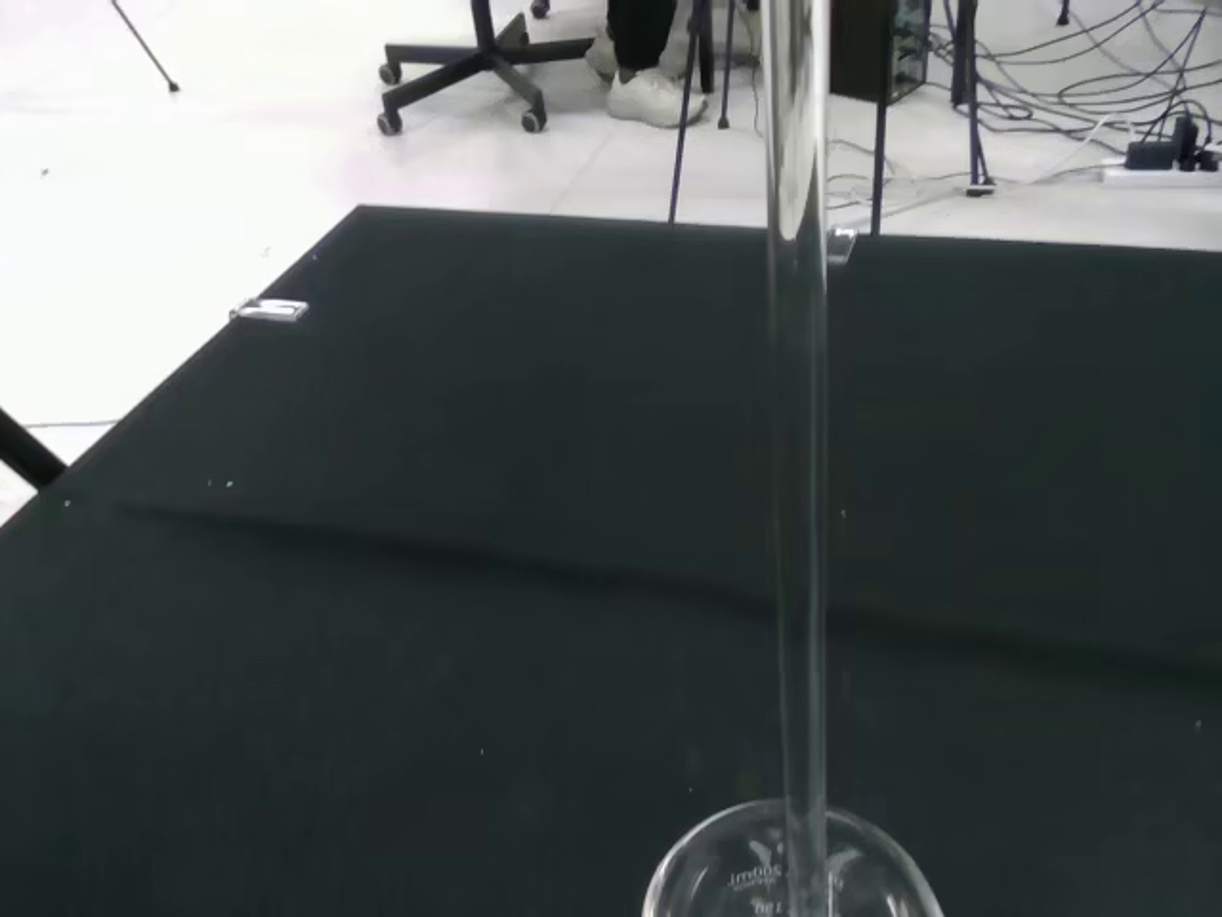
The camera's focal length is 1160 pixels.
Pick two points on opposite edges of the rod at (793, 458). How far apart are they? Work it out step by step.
Actual size ≈ 2.5 cm
Opposite edges: (772, 458), (825, 458)
Size in the image = 825 − 772 = 53 px
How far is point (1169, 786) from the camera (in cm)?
39.5
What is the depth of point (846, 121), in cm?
259.1
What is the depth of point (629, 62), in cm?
272.1
